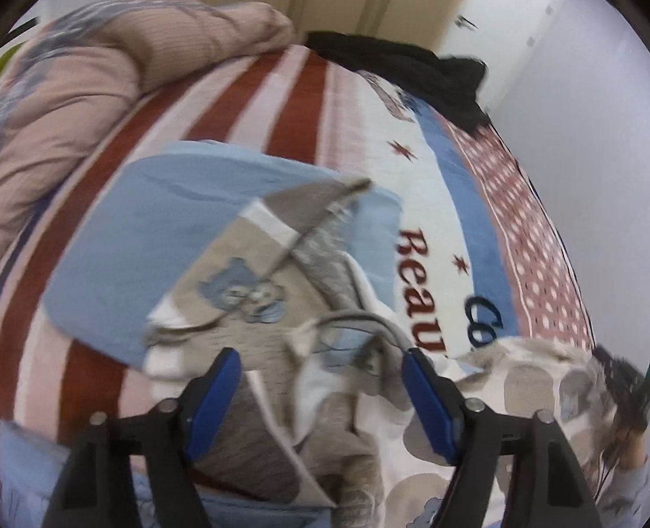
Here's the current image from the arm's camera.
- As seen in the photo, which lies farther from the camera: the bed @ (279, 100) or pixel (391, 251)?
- the bed @ (279, 100)
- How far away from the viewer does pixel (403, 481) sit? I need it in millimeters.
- about 162 mm
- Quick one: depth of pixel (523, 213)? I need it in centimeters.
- about 44.1 cm
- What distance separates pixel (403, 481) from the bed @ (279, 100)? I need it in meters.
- about 0.572 m
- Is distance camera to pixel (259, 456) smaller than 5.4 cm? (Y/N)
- N
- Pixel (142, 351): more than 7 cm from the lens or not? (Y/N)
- Y
